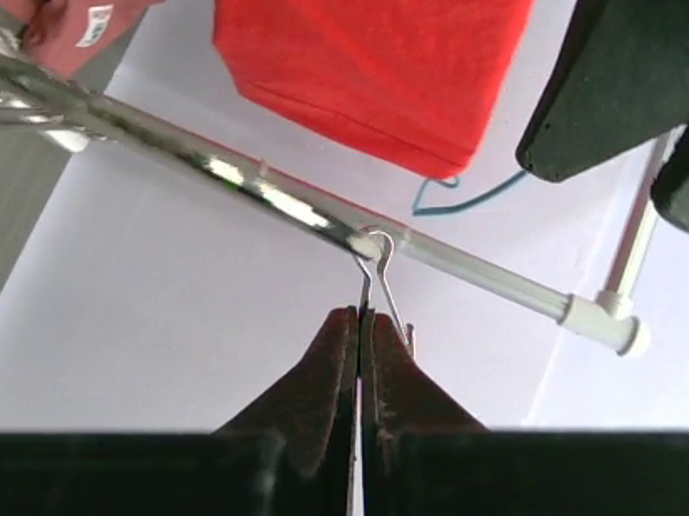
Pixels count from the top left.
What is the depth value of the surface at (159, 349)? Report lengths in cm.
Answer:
73.0 cm
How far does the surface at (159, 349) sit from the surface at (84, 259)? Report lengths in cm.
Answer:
13.2 cm
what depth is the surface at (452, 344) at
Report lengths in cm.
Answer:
73.4 cm
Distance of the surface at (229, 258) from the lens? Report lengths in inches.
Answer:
29.3 in
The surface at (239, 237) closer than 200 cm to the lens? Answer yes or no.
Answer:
yes
